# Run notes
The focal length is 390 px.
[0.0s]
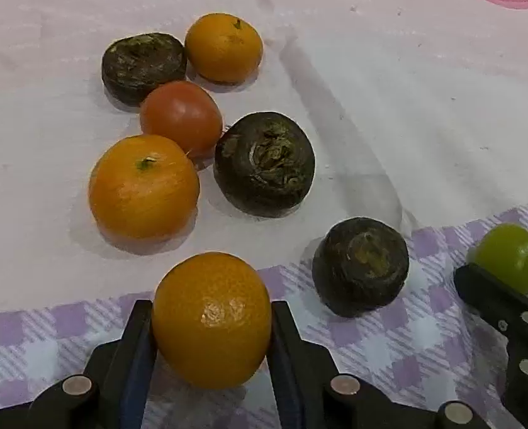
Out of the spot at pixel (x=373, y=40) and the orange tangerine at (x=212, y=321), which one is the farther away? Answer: The spot at pixel (x=373, y=40).
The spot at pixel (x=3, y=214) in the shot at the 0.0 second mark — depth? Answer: 13.4 centimetres.
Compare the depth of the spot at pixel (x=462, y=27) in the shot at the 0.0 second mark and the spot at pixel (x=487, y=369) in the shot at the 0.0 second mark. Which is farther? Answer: The spot at pixel (x=462, y=27) in the shot at the 0.0 second mark.
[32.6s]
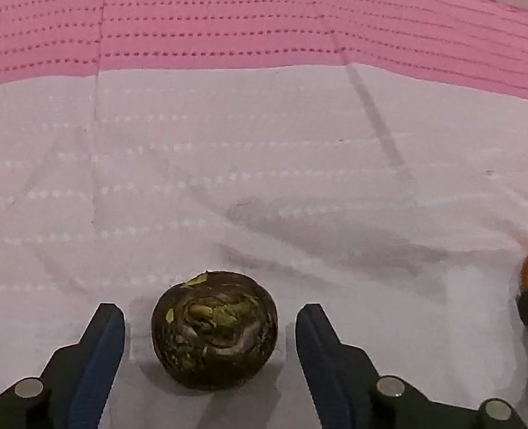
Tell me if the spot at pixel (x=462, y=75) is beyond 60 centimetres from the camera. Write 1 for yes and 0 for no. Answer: 0
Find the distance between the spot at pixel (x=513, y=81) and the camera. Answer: 26.6 centimetres.
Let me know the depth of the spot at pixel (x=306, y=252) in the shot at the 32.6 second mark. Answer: 15.3 centimetres.
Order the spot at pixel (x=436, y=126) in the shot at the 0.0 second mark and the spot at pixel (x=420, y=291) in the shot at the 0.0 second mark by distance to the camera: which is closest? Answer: The spot at pixel (x=420, y=291) in the shot at the 0.0 second mark.
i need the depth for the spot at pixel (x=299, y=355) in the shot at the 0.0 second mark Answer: 9.2 centimetres.
